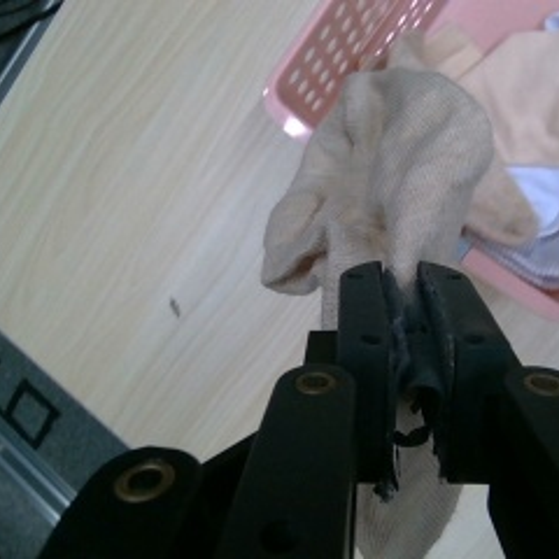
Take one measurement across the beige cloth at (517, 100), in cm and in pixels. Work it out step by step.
Actual size: about 8.0 cm
Edges: (517, 33), (517, 164)
Apparent size = 164 - 33 = 131 px
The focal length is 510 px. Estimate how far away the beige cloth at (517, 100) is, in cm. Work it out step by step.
Depth = focal length * actual size / apparent size = 510 * 8.0 / 131 = 31.1 cm
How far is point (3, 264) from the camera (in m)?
0.41
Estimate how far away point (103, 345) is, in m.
0.39
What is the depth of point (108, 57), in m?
0.39
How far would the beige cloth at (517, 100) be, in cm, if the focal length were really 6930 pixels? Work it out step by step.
Depth = focal length * actual size / apparent size = 6930 * 8.0 / 131 = 423.2 cm
